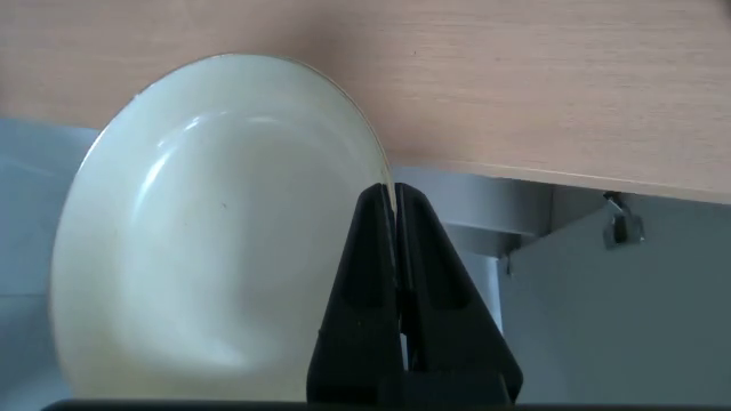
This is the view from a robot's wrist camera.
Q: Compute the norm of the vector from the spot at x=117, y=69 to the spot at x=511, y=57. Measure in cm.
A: It comes to 26.6 cm.
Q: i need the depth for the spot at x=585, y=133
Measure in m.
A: It's roughly 0.200 m from the lens.
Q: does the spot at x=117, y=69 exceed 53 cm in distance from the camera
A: no
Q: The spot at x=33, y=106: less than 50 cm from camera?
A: yes
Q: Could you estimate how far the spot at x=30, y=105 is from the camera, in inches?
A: Close to 10.7 in.
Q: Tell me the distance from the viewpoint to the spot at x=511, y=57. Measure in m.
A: Maybe 0.217 m.
